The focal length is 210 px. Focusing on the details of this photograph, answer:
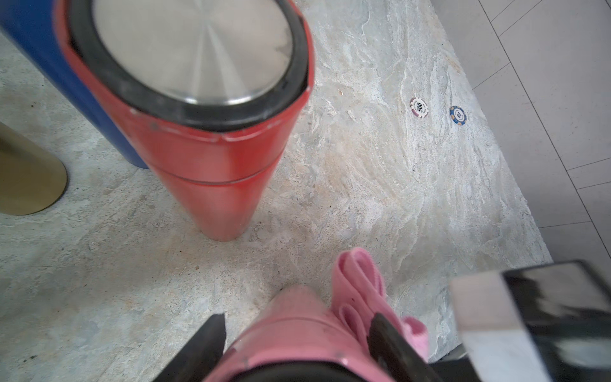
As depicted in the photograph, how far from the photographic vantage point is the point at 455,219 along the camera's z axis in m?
0.362

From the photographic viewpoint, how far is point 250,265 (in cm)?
25.2

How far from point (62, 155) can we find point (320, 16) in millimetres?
427

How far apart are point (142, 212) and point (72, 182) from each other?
0.237 feet

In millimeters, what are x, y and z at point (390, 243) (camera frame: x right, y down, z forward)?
(139, 61, 313)

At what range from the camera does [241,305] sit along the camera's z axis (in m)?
0.239

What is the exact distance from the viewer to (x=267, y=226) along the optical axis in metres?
0.268

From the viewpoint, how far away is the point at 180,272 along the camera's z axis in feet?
0.755

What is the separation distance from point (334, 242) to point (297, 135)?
5.99 inches

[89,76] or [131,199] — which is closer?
[89,76]

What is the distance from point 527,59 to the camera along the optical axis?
425 millimetres

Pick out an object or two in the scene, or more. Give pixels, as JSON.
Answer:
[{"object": "pink thermos", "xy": [290, 307]}]

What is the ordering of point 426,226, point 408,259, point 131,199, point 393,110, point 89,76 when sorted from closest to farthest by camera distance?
point 89,76, point 131,199, point 408,259, point 426,226, point 393,110

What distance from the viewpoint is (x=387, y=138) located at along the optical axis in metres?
0.361

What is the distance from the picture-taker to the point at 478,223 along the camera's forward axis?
376 mm

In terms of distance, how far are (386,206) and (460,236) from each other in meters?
0.148

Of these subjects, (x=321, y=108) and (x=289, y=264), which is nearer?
(x=289, y=264)

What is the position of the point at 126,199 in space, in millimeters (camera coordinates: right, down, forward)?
(-185, -1, 232)
